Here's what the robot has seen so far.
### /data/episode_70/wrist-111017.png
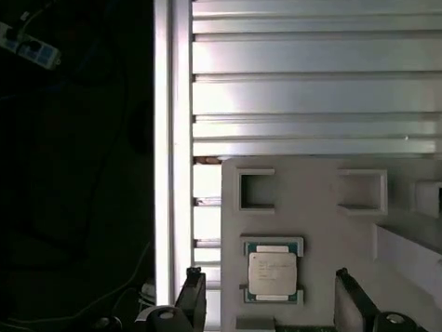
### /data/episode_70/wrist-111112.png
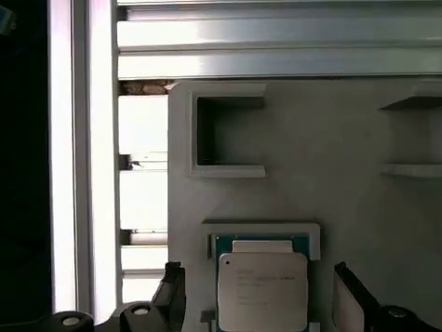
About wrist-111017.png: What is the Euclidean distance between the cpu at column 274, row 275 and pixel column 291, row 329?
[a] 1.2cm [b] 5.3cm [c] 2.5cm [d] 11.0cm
b
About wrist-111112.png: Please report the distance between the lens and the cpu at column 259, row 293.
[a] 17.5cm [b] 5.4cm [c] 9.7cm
a
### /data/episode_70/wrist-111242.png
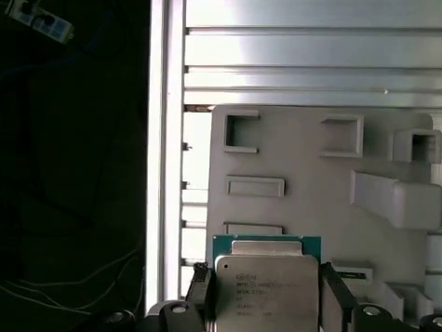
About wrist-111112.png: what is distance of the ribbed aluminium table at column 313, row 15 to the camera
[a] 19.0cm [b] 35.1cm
a
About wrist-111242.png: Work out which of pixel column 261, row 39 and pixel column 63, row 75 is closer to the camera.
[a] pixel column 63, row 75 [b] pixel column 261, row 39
b
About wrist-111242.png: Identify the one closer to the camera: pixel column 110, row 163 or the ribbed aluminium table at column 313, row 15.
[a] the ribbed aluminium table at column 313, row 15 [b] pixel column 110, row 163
a
